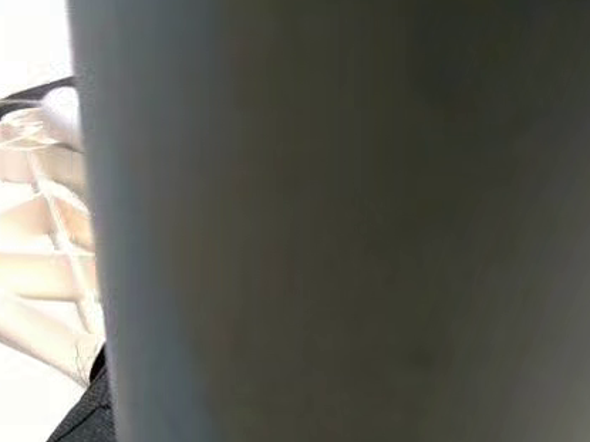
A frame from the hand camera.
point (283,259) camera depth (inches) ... 2
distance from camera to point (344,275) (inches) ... 2
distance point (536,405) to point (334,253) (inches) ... 1
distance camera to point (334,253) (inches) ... 2
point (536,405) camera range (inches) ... 2
